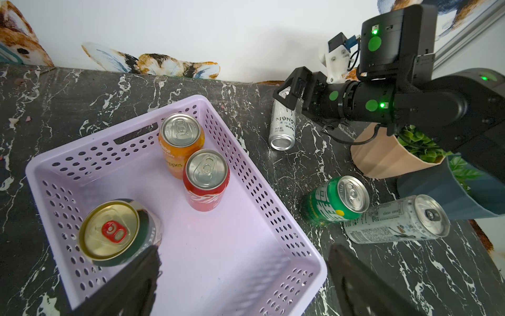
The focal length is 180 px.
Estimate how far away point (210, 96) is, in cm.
43.8
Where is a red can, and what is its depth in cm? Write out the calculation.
Pixel: (206, 176)
Opposite edges: (183, 170), (224, 189)
Size in pixels = sqrt((224 - 183)^2 + (189 - 170)^2) = 45 px
Real size: about 5.8 cm
Depth = focal length * real size / size in pixels = 180 * 5.8 / 45 = 23.2 cm
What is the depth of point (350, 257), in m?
0.084
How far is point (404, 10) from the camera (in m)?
0.193
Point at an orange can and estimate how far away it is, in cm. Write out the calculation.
Pixel: (181, 137)
Opposite edges: (166, 160), (193, 117)
Size in pixels = sqrt((193 - 166)^2 + (160 - 117)^2) = 51 px
Real size: about 7.3 cm
Depth = focal length * real size / size in pixels = 180 * 7.3 / 51 = 25.8 cm
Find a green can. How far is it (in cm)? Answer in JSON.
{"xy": [337, 202], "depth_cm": 26.6}
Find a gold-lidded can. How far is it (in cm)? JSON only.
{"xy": [120, 228], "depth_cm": 18.6}
